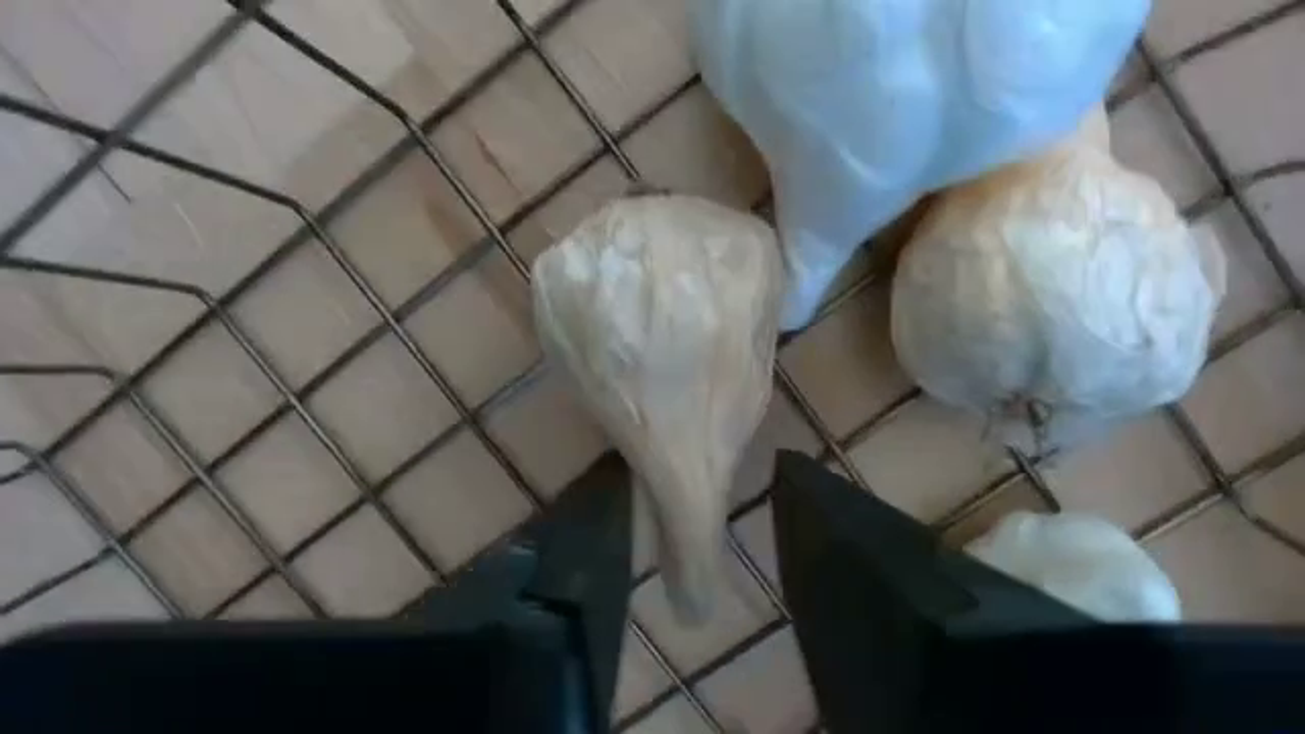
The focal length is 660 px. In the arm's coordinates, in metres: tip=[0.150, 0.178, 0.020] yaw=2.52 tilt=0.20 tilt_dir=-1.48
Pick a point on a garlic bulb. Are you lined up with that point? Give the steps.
Garlic bulb: at (663, 325)
Going straight down, the gripper lands at: (714, 476)
Offset right in the image ≈ -0.006 m
Offset up in the image ≈ 0.028 m
Image right, in the arm's axes = (cos(yaw), sin(yaw)) = (cos(2.52), sin(2.52)) = (-0.813, 0.582)
Image up, in the arm's axes = (-sin(yaw), cos(yaw)) = (-0.582, -0.813)
Move = offset right · image right + offset up · image up = -0.006 · (-0.813, 0.582) + 0.028 · (-0.582, -0.813) = (-0.011, -0.026) m
Goal = tip + move = (0.150, 0.178) + (-0.011, -0.026) = (0.139, 0.152) m
Distance to move = √((-0.011)² + (-0.026)²) = 0.028 m
Lined up (within 0.02 m)? 0.028 ≥ 0.02, so no
